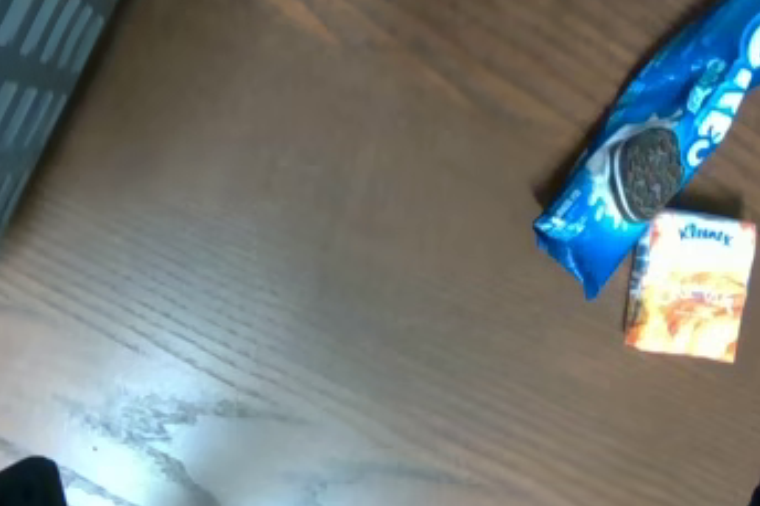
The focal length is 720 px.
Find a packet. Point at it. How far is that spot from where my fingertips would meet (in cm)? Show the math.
Where the fingertips would meet: at (394, 501), depth ≈ 9.5 cm
Packet: at (754, 38), depth ≈ 33.8 cm
Forward = object depth − fingertip depth = 33.8 − 9.5 = 24.3 cm
Right of the fingertips ≈ 16.8 cm
Down from the fingertips ≈ -13.3 cm
Straight-line distance = √(forward² + right² + down²) = √(24.3² + 16.8² + (-13.3)²) = 32.4 cm
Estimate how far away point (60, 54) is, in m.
0.29
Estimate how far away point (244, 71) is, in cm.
35.3
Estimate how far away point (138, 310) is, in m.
0.36
